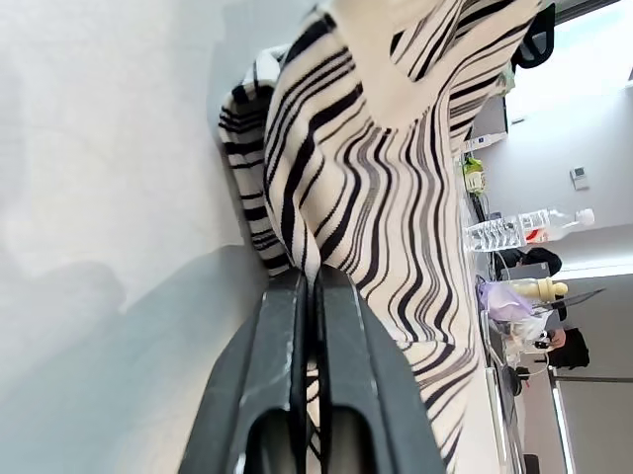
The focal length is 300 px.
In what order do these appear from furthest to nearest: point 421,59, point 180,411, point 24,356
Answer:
point 421,59 → point 180,411 → point 24,356

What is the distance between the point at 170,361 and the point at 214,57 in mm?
103

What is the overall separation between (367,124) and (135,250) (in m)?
0.086

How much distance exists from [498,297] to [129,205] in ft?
2.511

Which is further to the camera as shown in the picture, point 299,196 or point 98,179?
point 299,196

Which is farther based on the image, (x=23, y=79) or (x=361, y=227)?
(x=361, y=227)

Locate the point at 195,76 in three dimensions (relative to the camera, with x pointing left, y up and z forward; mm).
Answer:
(40, 59, 99)

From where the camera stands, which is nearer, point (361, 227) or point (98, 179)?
point (98, 179)

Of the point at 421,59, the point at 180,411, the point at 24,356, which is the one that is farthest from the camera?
the point at 421,59

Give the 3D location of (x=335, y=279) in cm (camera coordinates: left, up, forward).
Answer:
(-0.5, -0.7, 8.1)

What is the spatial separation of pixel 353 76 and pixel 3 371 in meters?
0.112

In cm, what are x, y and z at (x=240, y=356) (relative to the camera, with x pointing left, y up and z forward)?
(1.6, -2.1, 6.2)

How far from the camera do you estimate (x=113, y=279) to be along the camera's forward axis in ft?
0.244

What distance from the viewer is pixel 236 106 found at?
10.2cm

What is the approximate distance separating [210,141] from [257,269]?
46 mm

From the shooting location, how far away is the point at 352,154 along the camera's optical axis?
0.355ft

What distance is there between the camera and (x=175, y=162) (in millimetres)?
90

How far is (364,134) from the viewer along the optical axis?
0.361 ft

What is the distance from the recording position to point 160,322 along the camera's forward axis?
0.267 ft

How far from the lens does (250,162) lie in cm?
10.6

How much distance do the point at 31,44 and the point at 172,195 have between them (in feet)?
0.144

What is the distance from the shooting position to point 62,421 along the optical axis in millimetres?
63

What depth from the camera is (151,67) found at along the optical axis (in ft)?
0.290
